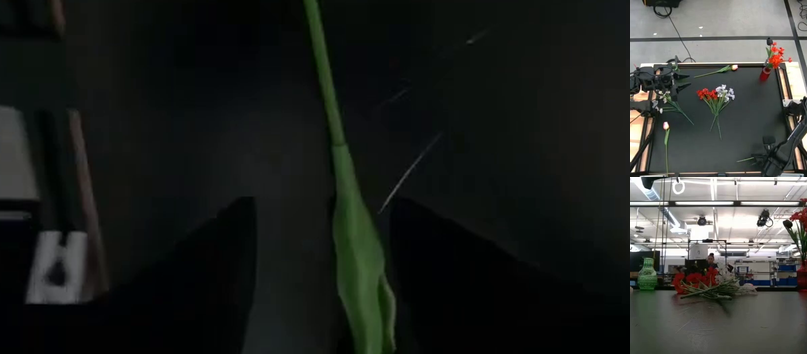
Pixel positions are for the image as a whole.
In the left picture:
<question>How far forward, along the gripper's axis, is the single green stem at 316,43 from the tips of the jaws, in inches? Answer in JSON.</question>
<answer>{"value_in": 2.1}</answer>
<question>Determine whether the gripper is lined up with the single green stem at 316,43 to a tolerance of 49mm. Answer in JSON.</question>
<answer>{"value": true}</answer>
